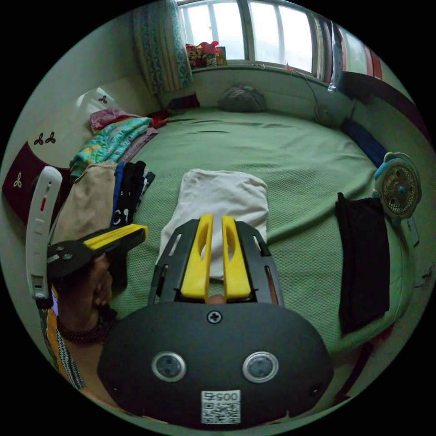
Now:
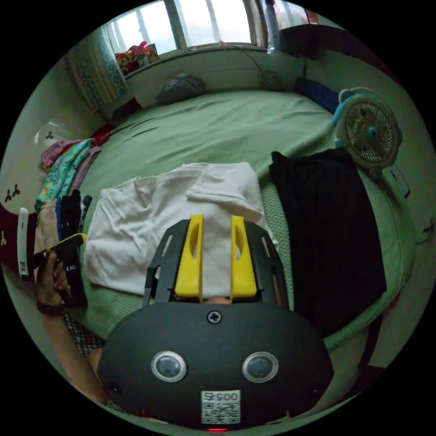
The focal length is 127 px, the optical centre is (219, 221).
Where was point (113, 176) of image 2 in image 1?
[184, 164]
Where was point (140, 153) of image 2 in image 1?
[215, 151]
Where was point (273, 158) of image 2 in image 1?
[338, 197]
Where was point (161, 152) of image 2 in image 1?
[242, 159]
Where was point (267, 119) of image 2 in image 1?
[325, 157]
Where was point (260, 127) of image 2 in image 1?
[322, 164]
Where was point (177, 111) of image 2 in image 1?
[242, 122]
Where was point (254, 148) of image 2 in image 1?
[321, 183]
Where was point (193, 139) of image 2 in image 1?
[270, 157]
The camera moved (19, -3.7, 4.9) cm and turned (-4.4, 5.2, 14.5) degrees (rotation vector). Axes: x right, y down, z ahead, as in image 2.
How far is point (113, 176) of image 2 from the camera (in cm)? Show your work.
In image 1: (184, 164)
Lens distortion: too large to triangulate
Estimated depth ≈ 40.0 cm
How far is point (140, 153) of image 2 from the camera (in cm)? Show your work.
In image 1: (215, 151)
Lens distortion: too large to triangulate
Estimated depth ≈ 43.1 cm
